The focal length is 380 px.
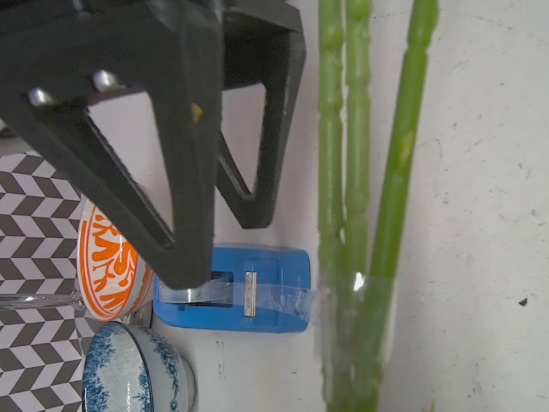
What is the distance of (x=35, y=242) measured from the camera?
530 mm

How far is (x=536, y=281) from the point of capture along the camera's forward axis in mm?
158

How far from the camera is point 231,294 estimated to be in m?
0.25

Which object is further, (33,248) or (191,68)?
(33,248)

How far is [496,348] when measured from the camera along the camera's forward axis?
16.8 centimetres

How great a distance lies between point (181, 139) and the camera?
107 mm

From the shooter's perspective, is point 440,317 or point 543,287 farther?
point 440,317

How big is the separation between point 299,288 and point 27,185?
44.3cm

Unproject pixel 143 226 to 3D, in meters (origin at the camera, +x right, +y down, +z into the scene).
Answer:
(-0.039, 0.007, 0.126)

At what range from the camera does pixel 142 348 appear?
0.30m

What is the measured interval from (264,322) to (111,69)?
7.05 inches

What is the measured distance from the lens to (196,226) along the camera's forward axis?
0.395ft

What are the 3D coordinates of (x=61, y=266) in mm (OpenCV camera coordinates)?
(-275, 78, 543)

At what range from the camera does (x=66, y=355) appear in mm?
525

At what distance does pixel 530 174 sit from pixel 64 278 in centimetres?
55.5

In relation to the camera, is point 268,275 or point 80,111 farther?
point 268,275

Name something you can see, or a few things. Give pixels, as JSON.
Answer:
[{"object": "stems", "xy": [358, 156]}]

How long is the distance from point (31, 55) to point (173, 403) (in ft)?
0.87
